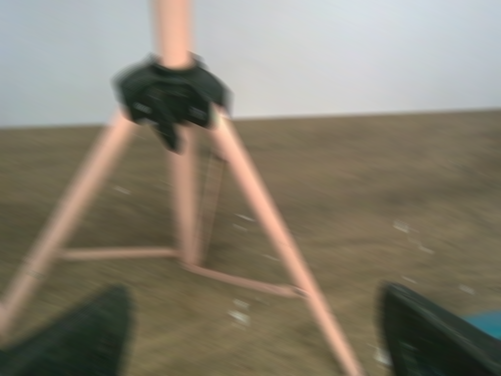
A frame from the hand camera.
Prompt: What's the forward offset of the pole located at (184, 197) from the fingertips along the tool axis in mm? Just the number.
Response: 150

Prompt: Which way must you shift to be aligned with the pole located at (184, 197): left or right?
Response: left

